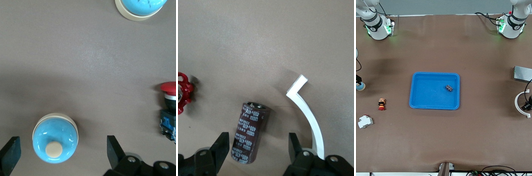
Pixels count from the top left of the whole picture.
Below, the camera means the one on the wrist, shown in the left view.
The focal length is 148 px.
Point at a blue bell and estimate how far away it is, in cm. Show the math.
Position in the image: (55, 143)
Endpoints: (55, 113), (55, 163)
Apparent span = 163 - 113 = 50 px
Actual span ≈ 6.2 cm
Distance = focal length · actual span / apparent span = 148 · 6.2 / 50 = 18.4 cm
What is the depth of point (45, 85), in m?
0.204
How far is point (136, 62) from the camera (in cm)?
20.5
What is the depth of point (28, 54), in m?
0.199
